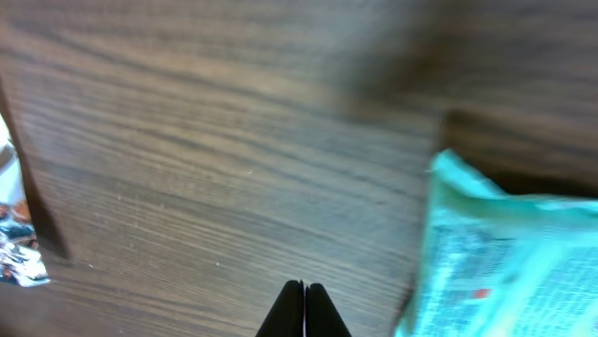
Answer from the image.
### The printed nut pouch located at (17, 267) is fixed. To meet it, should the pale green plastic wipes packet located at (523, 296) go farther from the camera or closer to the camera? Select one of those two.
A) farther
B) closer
A

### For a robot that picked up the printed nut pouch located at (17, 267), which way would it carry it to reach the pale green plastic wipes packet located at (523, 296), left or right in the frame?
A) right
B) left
A

